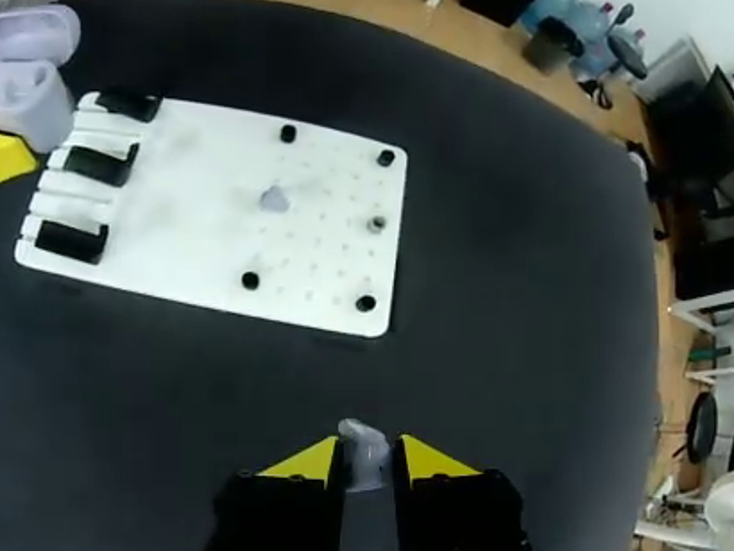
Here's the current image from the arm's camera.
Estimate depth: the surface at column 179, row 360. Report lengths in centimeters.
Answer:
It's about 22.7 centimeters away.
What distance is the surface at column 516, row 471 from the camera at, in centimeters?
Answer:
Close to 27.8 centimeters.
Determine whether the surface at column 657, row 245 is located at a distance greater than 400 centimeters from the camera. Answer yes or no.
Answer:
no
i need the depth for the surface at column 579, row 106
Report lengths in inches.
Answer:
About 66.8 inches.
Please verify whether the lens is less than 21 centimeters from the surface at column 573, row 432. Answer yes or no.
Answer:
no
